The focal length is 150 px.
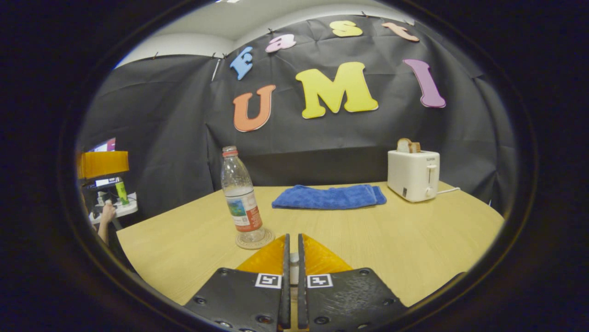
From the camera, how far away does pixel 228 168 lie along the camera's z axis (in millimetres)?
274

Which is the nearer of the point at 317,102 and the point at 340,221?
the point at 340,221

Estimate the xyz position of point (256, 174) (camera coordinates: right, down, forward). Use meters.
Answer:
(-0.225, -0.039, 0.940)

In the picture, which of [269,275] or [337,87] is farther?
[337,87]

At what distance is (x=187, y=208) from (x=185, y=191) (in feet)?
1.00

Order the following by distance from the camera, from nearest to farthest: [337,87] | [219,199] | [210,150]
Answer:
[337,87] < [219,199] < [210,150]

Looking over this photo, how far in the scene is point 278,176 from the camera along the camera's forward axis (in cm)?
88.1

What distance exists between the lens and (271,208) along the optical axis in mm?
521

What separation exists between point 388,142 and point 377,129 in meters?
0.08

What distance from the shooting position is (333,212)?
0.43 metres

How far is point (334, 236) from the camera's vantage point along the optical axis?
30.3 centimetres

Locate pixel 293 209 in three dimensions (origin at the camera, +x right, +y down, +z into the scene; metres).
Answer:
(0.005, 0.109, 0.495)

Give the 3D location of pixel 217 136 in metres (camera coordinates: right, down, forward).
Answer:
(-0.540, -0.357, 0.963)

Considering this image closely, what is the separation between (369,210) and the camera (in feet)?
1.30

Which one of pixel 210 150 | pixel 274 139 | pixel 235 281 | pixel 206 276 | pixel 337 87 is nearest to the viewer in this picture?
pixel 235 281

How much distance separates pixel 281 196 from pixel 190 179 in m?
0.70

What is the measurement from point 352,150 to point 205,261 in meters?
0.71

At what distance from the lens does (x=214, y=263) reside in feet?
0.75

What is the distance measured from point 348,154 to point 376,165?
0.483ft

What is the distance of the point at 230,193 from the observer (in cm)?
28.1

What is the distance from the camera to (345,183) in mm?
732

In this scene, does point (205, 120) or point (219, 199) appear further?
point (205, 120)

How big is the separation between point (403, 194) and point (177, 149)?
1234 mm
